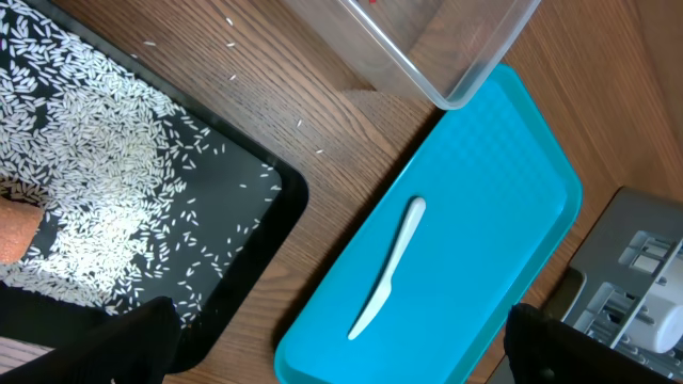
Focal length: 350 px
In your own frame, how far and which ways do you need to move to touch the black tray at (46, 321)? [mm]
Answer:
left 202 mm, down 110 mm and forward 101 mm
